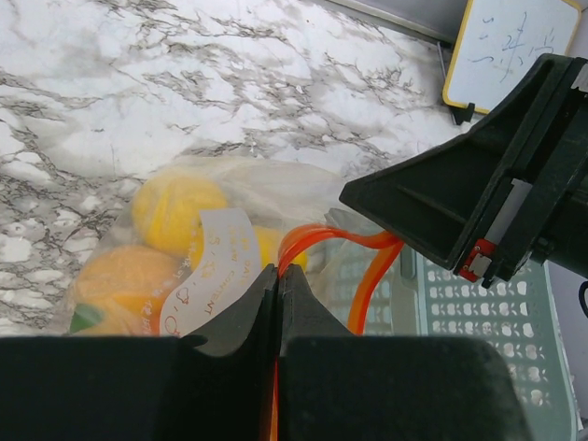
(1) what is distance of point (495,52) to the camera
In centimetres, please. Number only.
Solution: 60.1
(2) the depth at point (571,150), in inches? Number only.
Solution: 5.3
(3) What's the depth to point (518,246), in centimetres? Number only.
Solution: 14.7
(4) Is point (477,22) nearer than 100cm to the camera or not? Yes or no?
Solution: yes
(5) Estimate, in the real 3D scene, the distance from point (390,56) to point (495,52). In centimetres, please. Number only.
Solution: 18.0
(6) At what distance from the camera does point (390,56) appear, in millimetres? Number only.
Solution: 589
